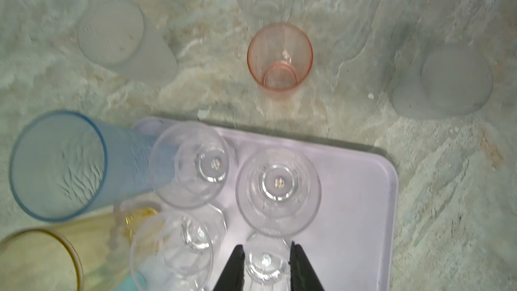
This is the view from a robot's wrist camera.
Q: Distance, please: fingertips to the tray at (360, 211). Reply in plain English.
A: 227mm.
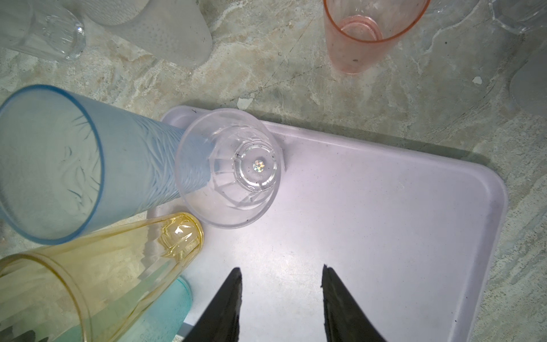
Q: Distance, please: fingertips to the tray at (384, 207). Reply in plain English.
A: 162mm.
